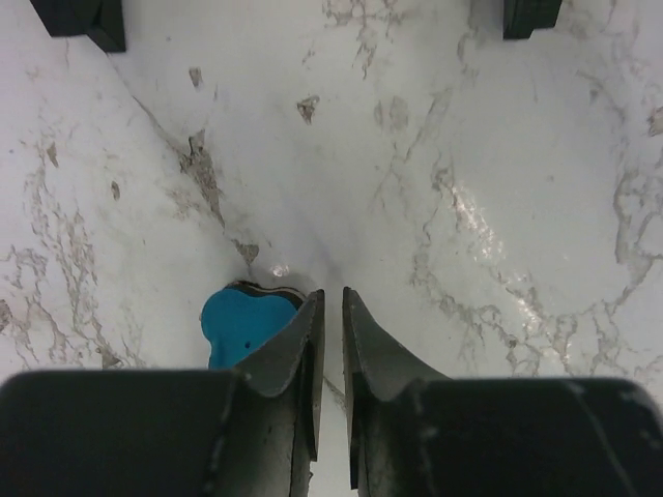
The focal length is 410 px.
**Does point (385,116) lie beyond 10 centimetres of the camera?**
yes

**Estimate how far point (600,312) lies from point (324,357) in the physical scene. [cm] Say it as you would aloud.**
eleven centimetres

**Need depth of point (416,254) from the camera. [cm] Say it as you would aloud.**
sixteen centimetres

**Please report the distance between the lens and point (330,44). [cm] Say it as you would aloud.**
fifteen centimetres

